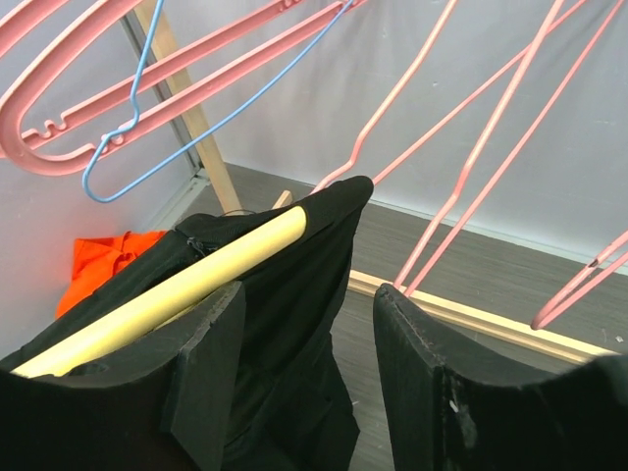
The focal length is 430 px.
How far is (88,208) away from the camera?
0.729 meters

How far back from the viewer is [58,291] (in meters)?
0.718

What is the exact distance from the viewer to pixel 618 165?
20.38 inches

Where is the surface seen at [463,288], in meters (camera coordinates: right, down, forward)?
(0.220, 0.079, 0.622)

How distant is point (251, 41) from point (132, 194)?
0.373 metres

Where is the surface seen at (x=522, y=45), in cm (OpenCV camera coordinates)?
(23.2, -21.1, 47.1)

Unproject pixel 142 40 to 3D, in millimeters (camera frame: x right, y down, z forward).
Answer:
(-284, -323, 703)

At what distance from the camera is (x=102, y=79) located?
0.687 m

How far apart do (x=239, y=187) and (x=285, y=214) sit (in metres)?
0.678

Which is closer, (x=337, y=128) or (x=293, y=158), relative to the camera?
(x=337, y=128)

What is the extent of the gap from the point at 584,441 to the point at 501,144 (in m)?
0.596

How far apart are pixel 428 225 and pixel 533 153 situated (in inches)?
7.80

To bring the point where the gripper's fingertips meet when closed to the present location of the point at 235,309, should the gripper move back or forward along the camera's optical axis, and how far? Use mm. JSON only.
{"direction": "back", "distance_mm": 20}

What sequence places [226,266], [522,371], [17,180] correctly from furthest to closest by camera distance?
[17,180]
[226,266]
[522,371]

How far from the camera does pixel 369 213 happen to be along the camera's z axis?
0.738 meters

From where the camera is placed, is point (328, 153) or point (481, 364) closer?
point (481, 364)

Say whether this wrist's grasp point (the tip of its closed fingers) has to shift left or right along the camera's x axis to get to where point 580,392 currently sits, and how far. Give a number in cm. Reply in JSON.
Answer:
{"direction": "right", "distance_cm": 2.8}

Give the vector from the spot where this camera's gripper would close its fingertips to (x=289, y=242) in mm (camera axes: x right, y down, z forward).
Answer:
(-7, -17, 17)

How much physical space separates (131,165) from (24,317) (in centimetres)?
31.2

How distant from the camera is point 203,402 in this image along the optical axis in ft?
0.308

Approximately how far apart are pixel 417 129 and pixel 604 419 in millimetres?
617

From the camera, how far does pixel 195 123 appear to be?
19.59 inches

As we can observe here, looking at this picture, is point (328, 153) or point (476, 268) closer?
point (476, 268)

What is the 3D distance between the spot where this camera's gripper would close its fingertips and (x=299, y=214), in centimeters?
3.4

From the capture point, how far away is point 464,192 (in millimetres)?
660

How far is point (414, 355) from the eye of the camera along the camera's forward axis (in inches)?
3.50

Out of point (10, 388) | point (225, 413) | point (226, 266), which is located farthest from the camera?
point (226, 266)
